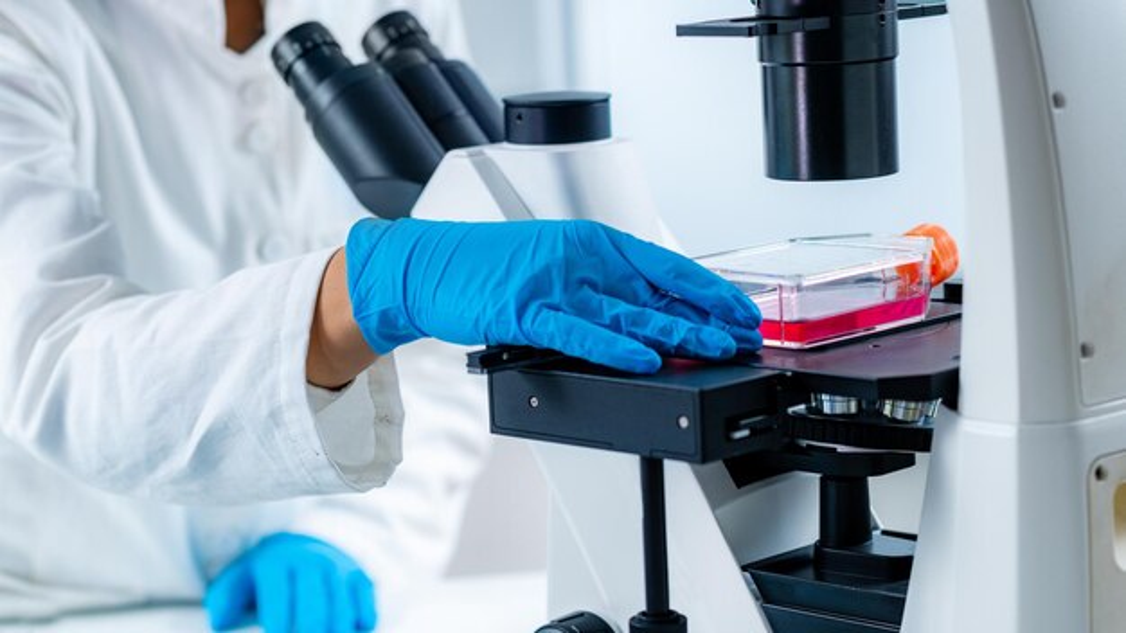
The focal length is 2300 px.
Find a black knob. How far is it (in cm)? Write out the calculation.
Location: (556, 117)
Endpoints: (504, 121), (608, 114)
Apparent size = sqrt((608 - 504)**2 + (121 - 114)**2) = 104 px
Physical size ~ 5.3 cm
Depth = focal length * physical size / apparent size = 2300 * 5.3 / 104 = 117.2 cm
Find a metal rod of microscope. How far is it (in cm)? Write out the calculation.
Location: (655, 534)
Endpoints: (652, 457), (659, 614)
Apparent size = sqrt((659 - 652)**2 + (614 - 457)**2) = 157 px
Physical size ~ 6.7 cm
Depth = focal length * physical size / apparent size = 2300 * 6.7 / 157 = 98.2 cm
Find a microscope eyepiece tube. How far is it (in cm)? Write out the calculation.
Location: (358, 121)
Endpoints: (290, 29), (418, 196)
Apparent size = sqrt((418 - 290)**2 + (196 - 29)**2) = 210 px
Physical size ~ 12.2 cm
Depth = focal length * physical size / apparent size = 2300 * 12.2 / 210 = 133.6 cm
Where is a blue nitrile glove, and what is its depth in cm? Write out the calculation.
Location: (540, 292)
Endpoints: (349, 270), (759, 317)
Apparent size = sqrt((759 - 349)**2 + (317 - 270)**2) = 413 px
Physical size ~ 18.9 cm
Depth = focal length * physical size / apparent size = 2300 * 18.9 / 413 = 105.3 cm
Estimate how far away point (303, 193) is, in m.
1.74
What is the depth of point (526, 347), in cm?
105.0
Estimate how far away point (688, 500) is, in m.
1.06
